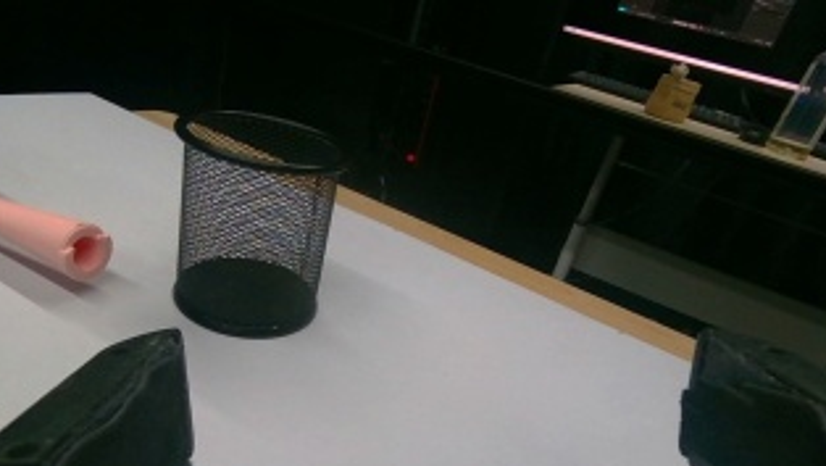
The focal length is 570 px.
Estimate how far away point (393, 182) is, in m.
2.114
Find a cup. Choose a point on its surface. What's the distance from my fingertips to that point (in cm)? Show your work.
Where the fingertips would meet: at (433, 349), depth: about 11.2 cm
Cup: at (264, 164), depth: about 25.9 cm
Ahead = object depth - fingertip depth = 25.9 - 11.2 = 14.7 cm
Right of the fingertips: about -6.5 cm
Down from the fingertips: about -7.5 cm
Distance = sqrt(ahead^2 + right^2 + down^2) = sqrt(14.7^2 + (-6.5)^2 + (-7.5)^2) = 17.7 cm
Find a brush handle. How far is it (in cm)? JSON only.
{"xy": [67, 243], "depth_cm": 28.9}
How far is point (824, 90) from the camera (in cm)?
106.1
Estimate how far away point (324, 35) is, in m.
1.246
